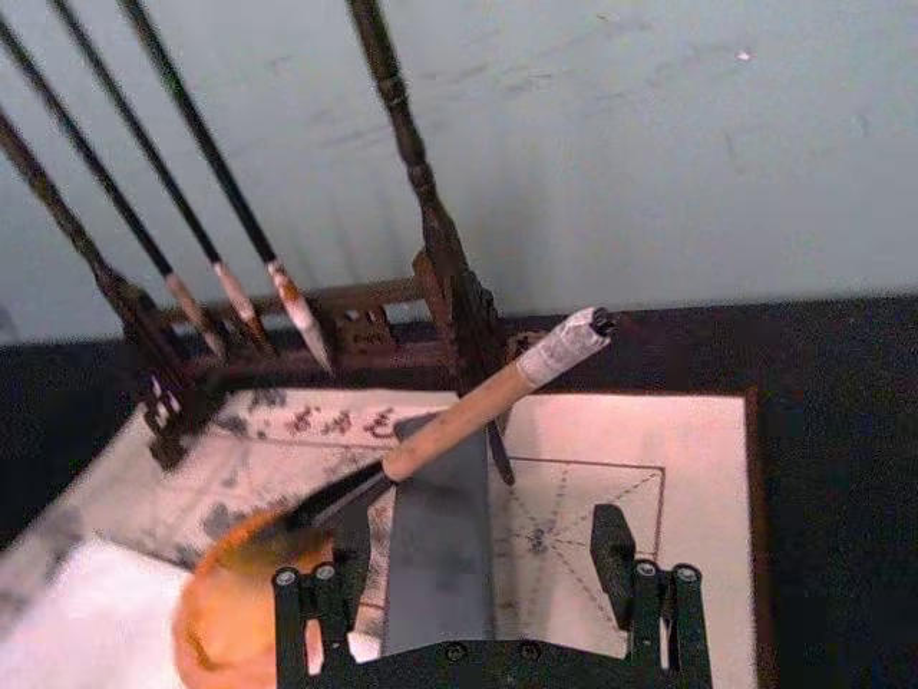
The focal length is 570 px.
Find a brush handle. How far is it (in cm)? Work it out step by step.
Position in the image: (578, 338)
Edge pixels: (487, 380), (507, 410)
Size in pixels = √((507 - 487)² + (410 - 380)²) = 36 px
Actual size ≈ 1.3 cm
Depth = focal length × actual size / size in pixels = 570 × 1.3 / 36 = 20.6 cm
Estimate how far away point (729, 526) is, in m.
0.256
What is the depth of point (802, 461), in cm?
27.1
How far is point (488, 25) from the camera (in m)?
0.322
